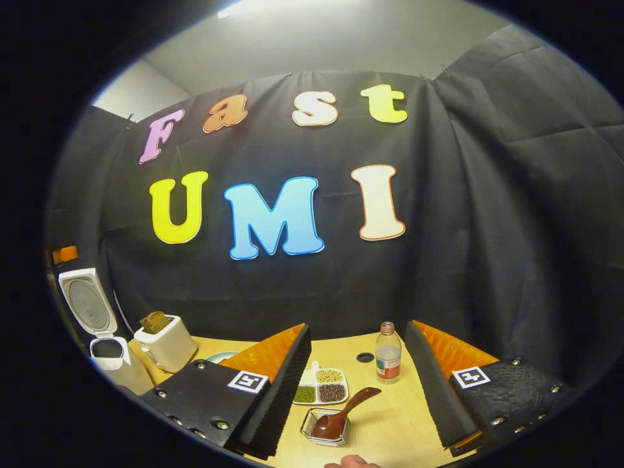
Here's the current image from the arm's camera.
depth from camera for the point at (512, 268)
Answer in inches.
Roughly 17.5 in.
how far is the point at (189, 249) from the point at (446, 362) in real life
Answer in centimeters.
Straight line: 91.8 cm.
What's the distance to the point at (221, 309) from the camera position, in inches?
I'd say 30.6 in.
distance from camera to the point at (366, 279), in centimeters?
Estimated at 76.8 cm.
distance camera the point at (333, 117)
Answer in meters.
The depth is 0.793 m.
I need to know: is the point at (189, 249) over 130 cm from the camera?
No.
